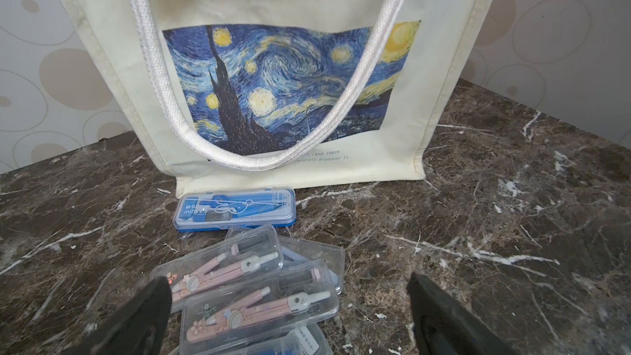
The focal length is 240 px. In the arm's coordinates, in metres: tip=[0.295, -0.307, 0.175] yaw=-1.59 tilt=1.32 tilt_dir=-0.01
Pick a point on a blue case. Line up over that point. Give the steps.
Blue case: at (236, 210)
Where the gripper would land: below the picture
Gap right in the picture ≈ -0.075 m
Gap up in the picture ≈ 0.149 m
Picture right, in the arm's axes = (cos(yaw), sin(yaw)) = (cos(-1.59), sin(-1.59)) = (-0.019, -1.000)
Picture up, in the arm's axes = (-sin(yaw), cos(yaw)) = (1.000, -0.019)
Move = gap right · picture right + gap up · picture up = -0.075 · (-0.019, -1.000) + 0.149 · (1.000, -0.019) = (0.150, 0.072) m
Goal = tip + move = (0.295, -0.307) + (0.150, 0.072) = (0.445, -0.235) m
Distance to move = √(0.150² + 0.072²) = 0.166 m
Lined up before moving (within 0.02 m)? 0.166 ≥ 0.02, so no
